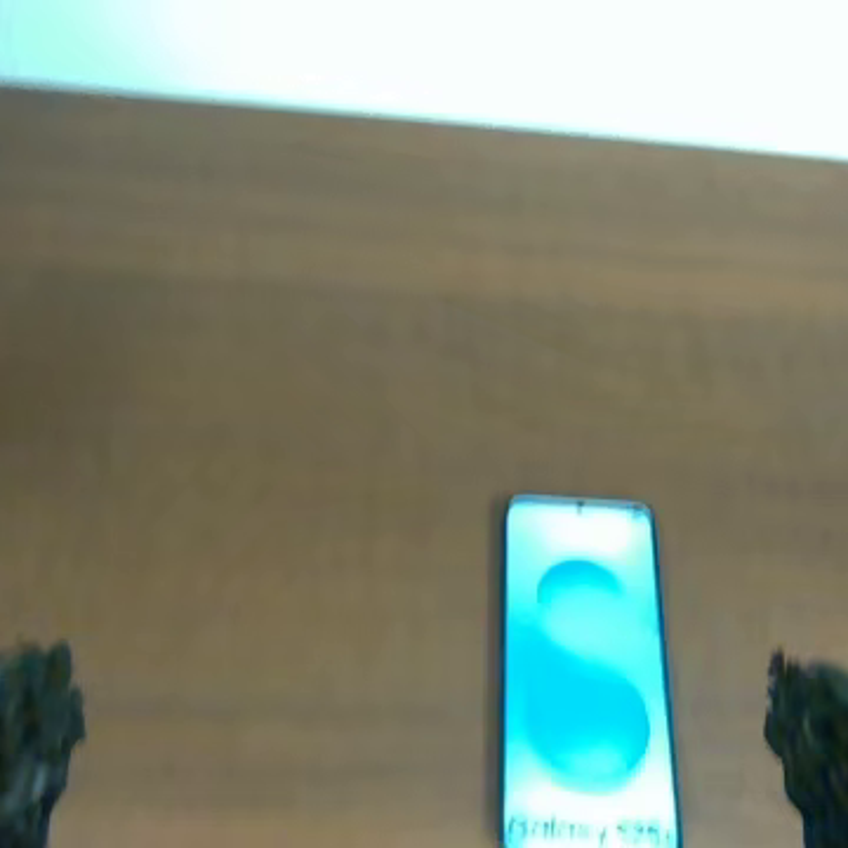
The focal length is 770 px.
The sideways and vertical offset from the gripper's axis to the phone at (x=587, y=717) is 6.4 cm right and 18.6 cm down.
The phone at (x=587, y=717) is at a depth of 32.9 cm.
